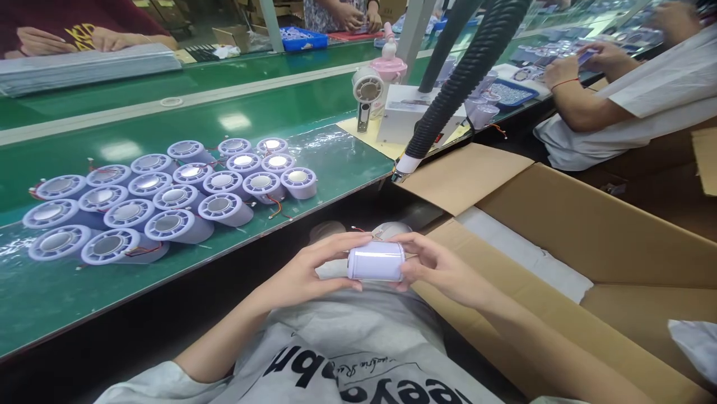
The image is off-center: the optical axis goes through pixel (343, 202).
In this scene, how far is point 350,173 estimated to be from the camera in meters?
0.369

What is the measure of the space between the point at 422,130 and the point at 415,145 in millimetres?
23

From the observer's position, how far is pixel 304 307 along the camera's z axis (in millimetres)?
343

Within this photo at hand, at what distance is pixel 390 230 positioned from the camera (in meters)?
0.527

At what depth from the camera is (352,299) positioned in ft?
1.250

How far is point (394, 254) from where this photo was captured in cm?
18.4

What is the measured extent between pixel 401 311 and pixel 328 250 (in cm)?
32.7

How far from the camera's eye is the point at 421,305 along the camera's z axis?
0.375 meters

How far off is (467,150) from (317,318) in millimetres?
643

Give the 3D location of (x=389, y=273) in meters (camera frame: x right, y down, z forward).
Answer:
(0.047, 0.096, 0.180)

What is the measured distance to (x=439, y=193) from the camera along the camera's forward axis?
1.263ft

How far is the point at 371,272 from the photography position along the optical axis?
181mm

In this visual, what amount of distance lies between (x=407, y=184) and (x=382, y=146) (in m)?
0.138

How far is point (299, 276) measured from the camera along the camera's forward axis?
0.605 ft

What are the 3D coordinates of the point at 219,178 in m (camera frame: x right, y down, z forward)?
(-0.202, -0.051, 0.286)

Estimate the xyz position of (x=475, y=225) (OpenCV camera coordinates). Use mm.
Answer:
(487, 115, 651)
